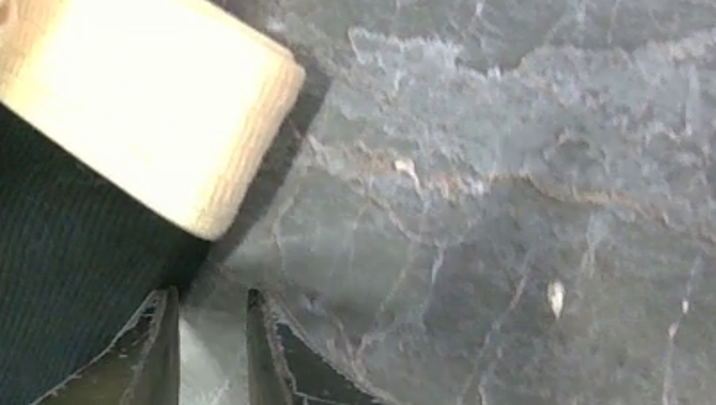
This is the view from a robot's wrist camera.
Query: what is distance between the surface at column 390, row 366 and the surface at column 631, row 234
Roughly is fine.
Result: Approx. 5 cm.
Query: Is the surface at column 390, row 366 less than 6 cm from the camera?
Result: No.
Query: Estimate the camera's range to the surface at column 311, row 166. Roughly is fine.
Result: Approx. 15 cm.
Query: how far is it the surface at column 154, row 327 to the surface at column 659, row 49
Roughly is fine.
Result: Approx. 10 cm.
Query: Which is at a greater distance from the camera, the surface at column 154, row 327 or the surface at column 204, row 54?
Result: The surface at column 204, row 54.
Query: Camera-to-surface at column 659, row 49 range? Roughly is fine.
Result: Approx. 14 cm.
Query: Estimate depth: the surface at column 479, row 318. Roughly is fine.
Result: Approx. 15 cm.
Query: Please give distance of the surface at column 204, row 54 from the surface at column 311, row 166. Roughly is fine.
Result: Approx. 3 cm.
